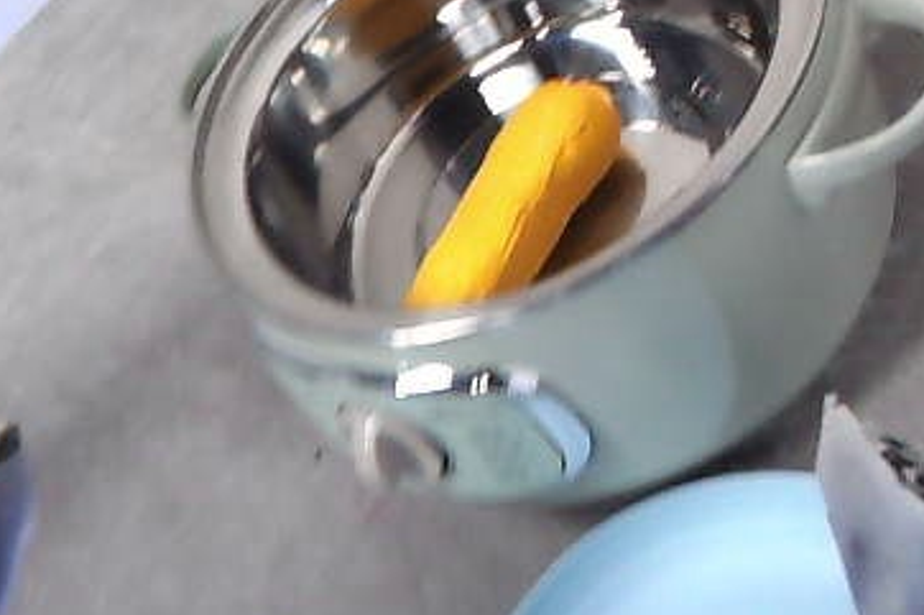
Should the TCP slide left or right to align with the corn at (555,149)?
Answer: right
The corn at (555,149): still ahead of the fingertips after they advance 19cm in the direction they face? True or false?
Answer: true
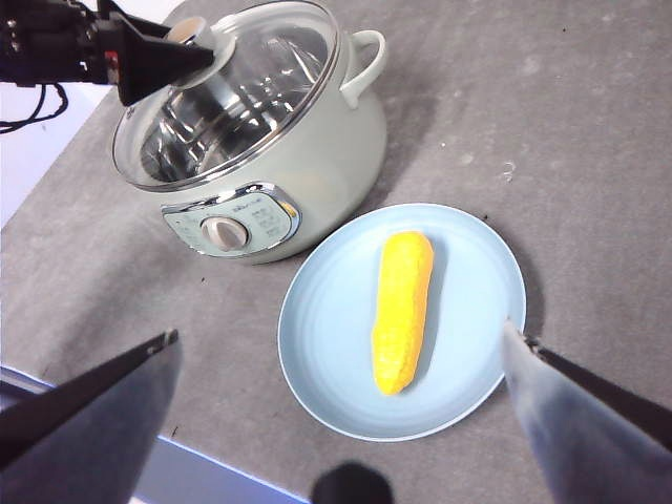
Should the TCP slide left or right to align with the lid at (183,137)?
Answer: left
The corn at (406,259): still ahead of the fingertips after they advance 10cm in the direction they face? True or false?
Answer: true
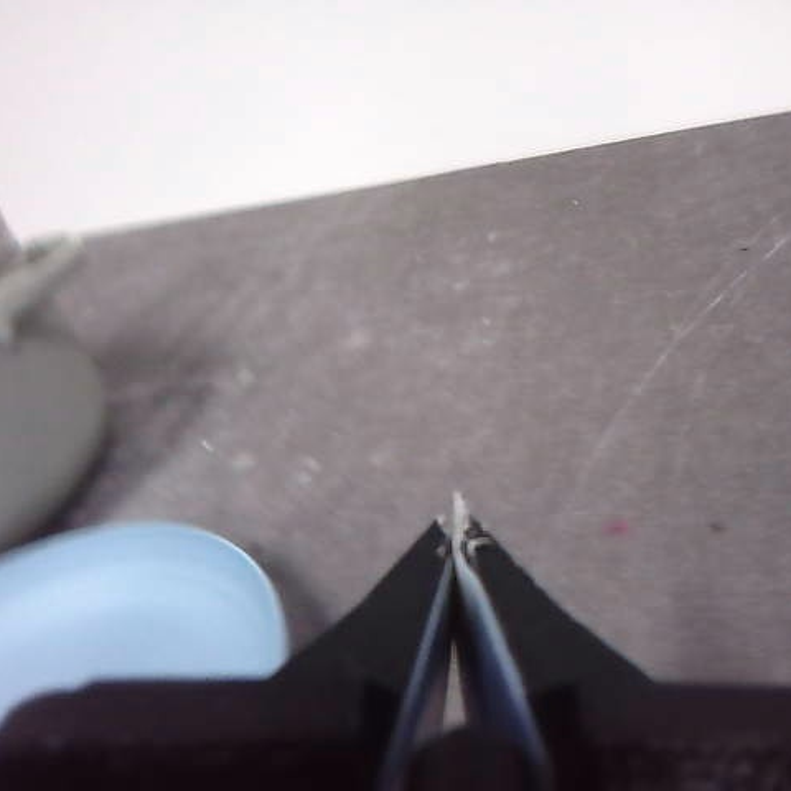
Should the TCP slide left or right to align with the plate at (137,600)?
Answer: left
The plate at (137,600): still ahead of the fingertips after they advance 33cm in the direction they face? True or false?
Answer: false
